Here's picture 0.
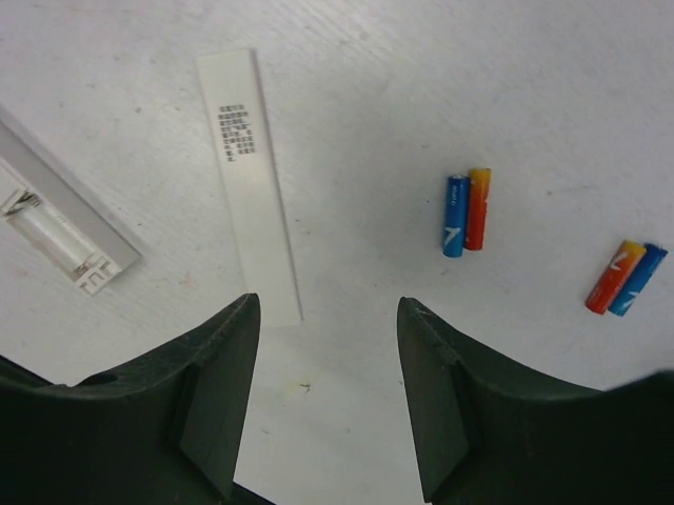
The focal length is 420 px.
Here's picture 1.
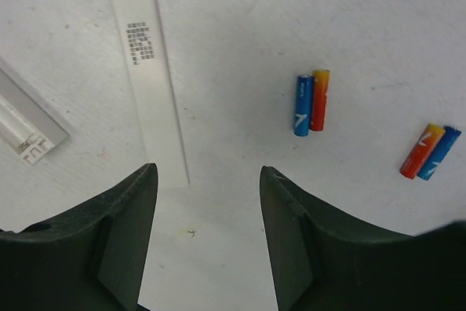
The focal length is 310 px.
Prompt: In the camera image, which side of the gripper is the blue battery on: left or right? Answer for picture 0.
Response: right

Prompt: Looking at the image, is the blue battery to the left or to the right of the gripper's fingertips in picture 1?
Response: right

